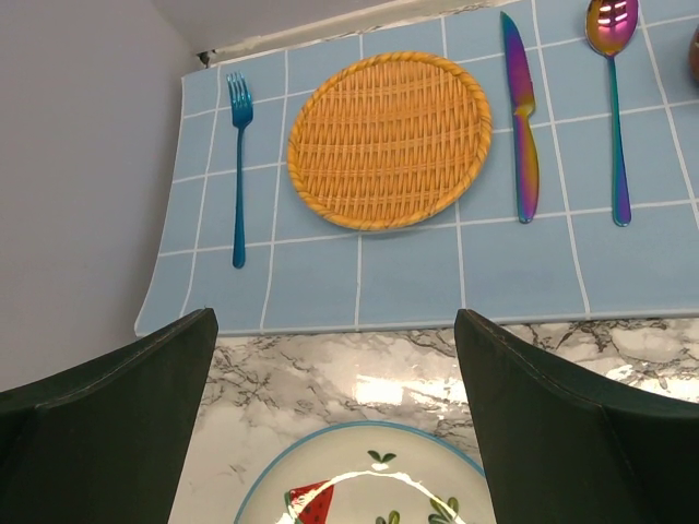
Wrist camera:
Query: Determine the left-right offset of the iridescent knife located at (516, 57) from the fingertips. Report lengths in millimetres. Roughly is fine. Reply in plain English.
Result: 153 mm right, more or less.
Query: Estimate how far from the lens the iridescent knife located at (516, 57) is. Report lengths in millimetres. Roughly is fine. Reply in plain English.
Result: Around 379 mm.
